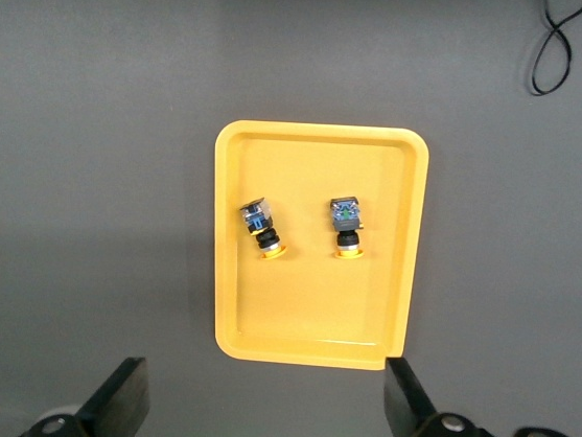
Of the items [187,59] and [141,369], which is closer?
[141,369]

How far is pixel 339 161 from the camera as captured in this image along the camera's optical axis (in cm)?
53.2

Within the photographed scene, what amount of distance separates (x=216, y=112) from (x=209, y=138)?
35 millimetres

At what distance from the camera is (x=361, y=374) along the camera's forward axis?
601 mm

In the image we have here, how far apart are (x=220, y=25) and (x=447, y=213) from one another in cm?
37.8

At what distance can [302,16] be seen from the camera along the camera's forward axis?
0.498m

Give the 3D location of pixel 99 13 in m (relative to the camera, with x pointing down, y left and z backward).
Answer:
(-0.260, 0.243, -0.512)

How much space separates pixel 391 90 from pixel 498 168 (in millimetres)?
172

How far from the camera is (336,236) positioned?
0.554 meters

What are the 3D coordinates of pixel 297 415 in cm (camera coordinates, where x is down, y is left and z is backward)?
(31.0, -1.0, -62.5)

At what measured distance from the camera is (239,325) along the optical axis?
1.952 feet

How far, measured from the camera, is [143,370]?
0.488 ft

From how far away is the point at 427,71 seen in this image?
0.502m

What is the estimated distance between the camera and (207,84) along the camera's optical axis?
522 mm

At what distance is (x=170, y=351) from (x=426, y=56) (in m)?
0.547

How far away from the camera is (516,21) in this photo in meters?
0.484

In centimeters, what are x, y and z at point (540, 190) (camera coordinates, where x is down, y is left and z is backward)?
(-3.6, -32.3, -52.4)

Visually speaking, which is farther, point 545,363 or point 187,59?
point 545,363

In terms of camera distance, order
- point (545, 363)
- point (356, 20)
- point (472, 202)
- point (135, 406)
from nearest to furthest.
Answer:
point (135, 406) < point (356, 20) < point (472, 202) < point (545, 363)

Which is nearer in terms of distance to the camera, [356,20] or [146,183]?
[356,20]

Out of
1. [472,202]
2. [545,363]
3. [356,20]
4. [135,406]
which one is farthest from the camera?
[545,363]

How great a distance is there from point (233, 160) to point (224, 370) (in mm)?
323

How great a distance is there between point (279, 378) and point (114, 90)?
1.557ft
